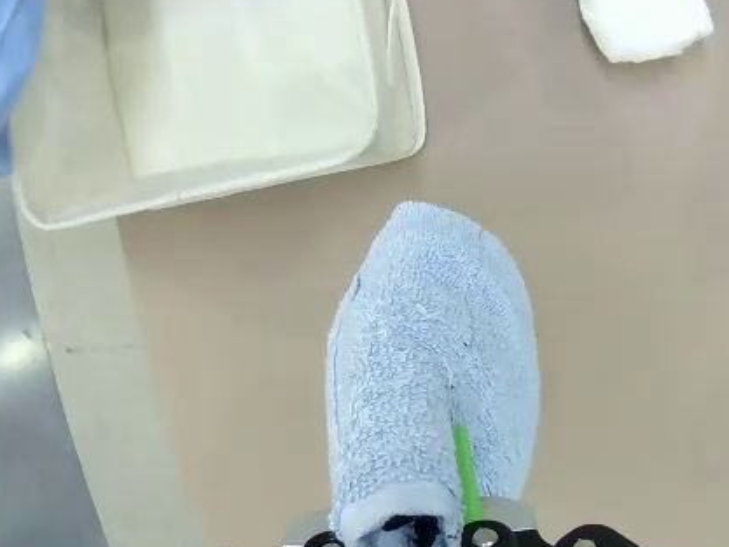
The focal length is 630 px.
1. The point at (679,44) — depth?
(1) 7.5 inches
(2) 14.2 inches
2
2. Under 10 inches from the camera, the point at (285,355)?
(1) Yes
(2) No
2
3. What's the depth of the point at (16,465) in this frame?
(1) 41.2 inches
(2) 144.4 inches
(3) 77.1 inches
3
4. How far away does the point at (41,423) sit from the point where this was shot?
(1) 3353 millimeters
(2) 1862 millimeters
2
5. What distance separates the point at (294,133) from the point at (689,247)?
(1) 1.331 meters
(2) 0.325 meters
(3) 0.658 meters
2
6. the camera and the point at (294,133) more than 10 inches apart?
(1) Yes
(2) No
1
